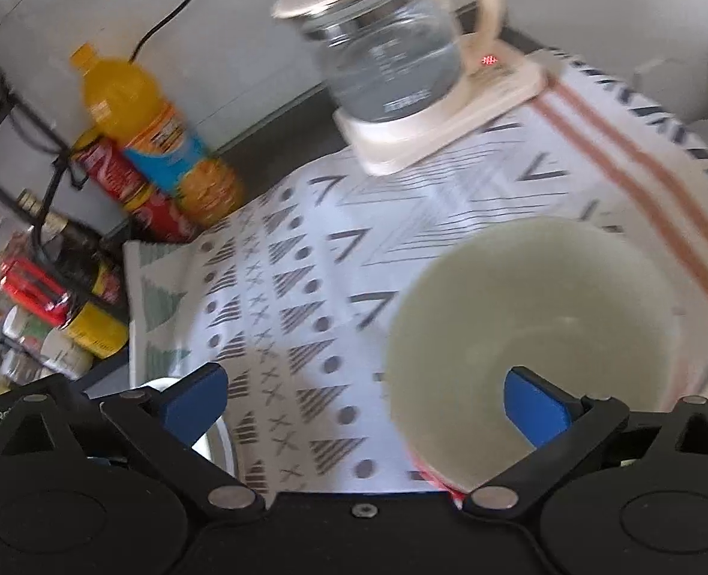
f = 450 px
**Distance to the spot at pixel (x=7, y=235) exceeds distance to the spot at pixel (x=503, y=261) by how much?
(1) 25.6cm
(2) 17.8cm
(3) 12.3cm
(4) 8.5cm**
(3)

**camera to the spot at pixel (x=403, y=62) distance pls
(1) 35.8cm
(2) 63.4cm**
(1)

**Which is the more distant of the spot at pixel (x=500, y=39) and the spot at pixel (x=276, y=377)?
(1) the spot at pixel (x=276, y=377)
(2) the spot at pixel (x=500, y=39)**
(2)

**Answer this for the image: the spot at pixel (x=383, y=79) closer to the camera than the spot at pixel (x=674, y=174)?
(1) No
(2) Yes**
(1)

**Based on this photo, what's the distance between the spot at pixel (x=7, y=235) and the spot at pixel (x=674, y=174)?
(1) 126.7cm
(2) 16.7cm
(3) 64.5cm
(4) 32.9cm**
(3)

